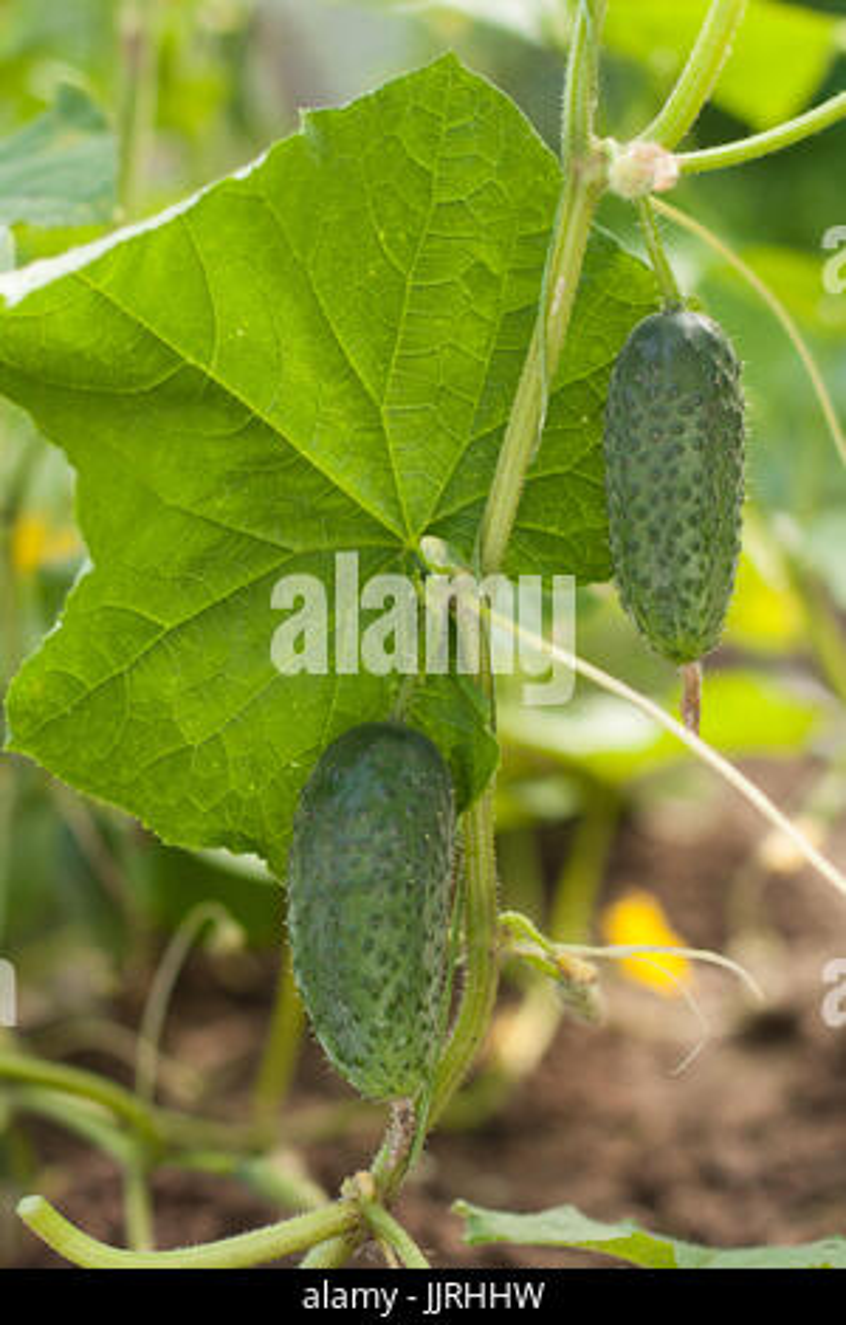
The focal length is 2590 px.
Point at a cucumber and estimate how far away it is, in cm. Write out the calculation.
Position in the image: (376, 906)
Opposite edges: (373, 723), (376, 1098)
Size in the image = √((376 - 373)² + (1098 - 723)²) = 375 px
True size ≈ 9.3 cm
Depth = focal length × true size / size in the image = 2590 × 9.3 / 375 = 64.2 cm
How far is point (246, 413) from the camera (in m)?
0.69
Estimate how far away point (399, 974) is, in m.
0.63
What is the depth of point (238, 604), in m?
0.71
